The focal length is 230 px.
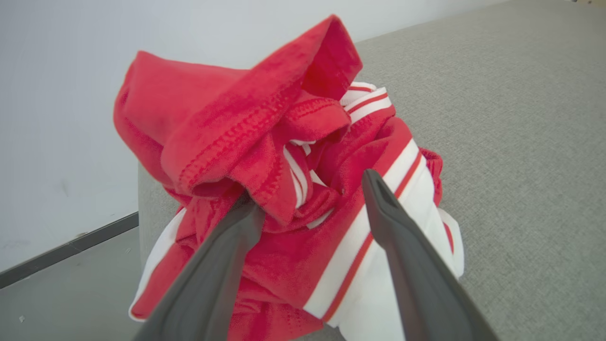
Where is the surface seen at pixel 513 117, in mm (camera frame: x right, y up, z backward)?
(214, 51, -233)

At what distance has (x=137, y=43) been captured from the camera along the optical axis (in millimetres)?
374

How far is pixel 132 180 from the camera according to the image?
548 mm

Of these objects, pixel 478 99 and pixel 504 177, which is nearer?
pixel 504 177

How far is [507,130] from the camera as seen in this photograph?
0.730 feet

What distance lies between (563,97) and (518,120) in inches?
3.11

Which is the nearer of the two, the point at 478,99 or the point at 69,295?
the point at 478,99

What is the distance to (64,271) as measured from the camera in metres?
0.49

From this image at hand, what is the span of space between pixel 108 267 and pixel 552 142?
2.488 ft

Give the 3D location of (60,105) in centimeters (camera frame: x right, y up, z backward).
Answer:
(-42.0, 10.6, -38.4)

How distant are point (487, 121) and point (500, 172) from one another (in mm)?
67

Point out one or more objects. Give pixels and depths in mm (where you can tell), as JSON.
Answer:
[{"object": "clothing", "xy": [236, 123]}, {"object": "seat", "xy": [497, 119], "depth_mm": 233}]

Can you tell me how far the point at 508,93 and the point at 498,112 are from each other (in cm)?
4.0

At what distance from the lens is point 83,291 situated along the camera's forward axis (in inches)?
18.22

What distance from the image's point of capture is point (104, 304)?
447 millimetres

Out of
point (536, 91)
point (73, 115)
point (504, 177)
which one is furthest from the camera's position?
point (73, 115)

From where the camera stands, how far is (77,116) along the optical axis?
408 mm

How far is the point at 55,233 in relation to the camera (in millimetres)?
548
